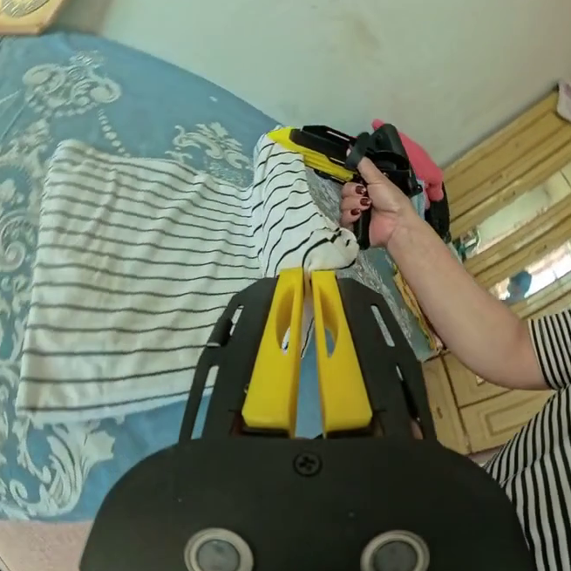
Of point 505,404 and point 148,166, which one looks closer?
point 148,166

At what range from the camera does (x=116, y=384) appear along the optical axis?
233 mm

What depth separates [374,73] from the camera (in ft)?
2.777

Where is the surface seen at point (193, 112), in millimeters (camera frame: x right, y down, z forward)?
(-279, -497, 583)

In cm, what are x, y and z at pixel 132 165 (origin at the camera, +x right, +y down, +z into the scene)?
(-28.4, -21.6, 37.1)

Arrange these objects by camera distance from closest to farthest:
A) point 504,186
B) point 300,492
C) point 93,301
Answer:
point 300,492, point 93,301, point 504,186

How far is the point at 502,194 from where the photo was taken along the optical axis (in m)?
1.244

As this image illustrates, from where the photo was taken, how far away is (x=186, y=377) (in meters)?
0.296

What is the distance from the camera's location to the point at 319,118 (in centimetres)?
105.8

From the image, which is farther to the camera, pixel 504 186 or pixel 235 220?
pixel 504 186

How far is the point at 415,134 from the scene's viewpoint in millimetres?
1255

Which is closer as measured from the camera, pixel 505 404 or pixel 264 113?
pixel 264 113

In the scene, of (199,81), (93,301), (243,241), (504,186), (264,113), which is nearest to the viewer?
(93,301)

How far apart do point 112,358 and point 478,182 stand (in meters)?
2.150

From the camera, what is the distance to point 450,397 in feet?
5.068

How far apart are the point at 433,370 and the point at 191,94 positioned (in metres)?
2.215

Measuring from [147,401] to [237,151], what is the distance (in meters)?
0.663

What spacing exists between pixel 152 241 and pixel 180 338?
154 mm

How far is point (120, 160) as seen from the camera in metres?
0.357

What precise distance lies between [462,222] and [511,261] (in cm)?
46.0

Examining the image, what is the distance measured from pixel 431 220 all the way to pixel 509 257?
0.781 metres

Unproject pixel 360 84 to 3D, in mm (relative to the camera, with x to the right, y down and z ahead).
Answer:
(336, -960, 896)

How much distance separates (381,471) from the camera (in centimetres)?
4.5
